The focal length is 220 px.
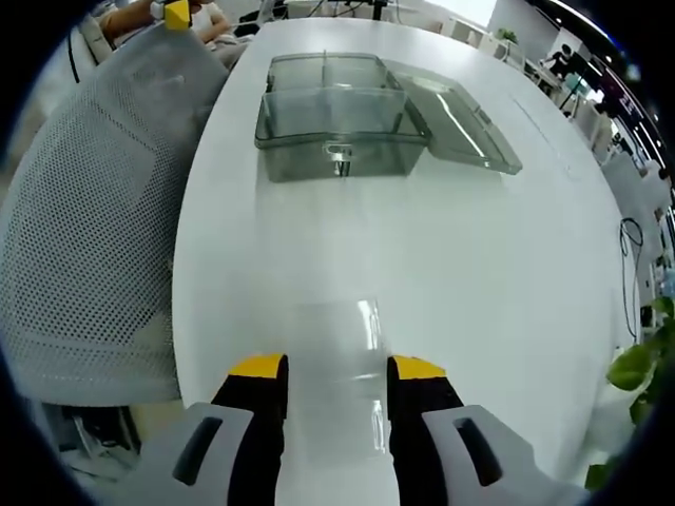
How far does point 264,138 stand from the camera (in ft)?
0.375

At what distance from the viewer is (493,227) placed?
0.524ft

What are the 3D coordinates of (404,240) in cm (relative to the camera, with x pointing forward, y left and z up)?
(14.9, -4.6, 1.2)

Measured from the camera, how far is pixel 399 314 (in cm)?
13.3

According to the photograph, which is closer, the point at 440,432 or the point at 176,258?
the point at 440,432

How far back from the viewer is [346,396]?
115 mm

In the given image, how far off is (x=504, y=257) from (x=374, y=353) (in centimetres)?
13.5

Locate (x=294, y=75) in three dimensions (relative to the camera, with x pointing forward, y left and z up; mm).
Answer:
(186, 49, 206)

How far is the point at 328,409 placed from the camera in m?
0.111

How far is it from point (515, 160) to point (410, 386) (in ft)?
0.732

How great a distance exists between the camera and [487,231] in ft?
0.517

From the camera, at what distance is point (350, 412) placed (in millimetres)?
111

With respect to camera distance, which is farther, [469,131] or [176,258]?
[469,131]

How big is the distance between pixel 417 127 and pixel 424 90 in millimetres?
101

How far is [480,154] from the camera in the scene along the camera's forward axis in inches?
5.87

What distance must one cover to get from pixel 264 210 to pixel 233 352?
0.099 m

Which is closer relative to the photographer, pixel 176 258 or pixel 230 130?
pixel 176 258
